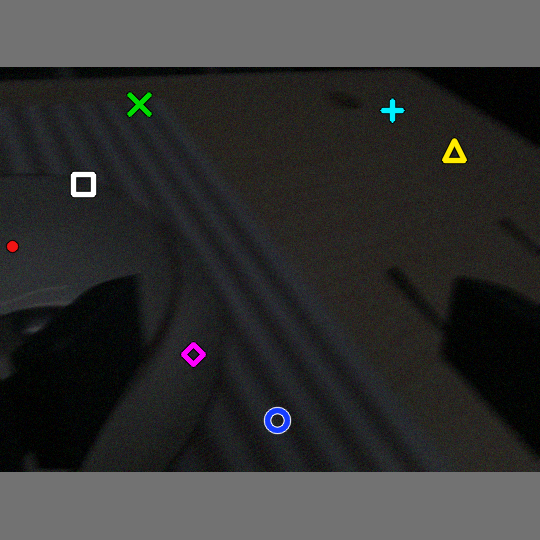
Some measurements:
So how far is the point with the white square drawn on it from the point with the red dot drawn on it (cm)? 4.2
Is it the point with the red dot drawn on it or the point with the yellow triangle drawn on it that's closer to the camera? point with the red dot drawn on it
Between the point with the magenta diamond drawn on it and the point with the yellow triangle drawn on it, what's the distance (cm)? 44.1
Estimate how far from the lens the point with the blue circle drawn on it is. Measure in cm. 19.5
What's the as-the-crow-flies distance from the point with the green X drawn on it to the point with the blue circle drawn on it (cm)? 33.4
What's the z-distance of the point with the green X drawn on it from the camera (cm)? 37.0
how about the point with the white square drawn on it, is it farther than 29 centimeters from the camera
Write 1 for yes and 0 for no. 0
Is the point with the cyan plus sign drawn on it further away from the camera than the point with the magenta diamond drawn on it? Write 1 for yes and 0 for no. 1
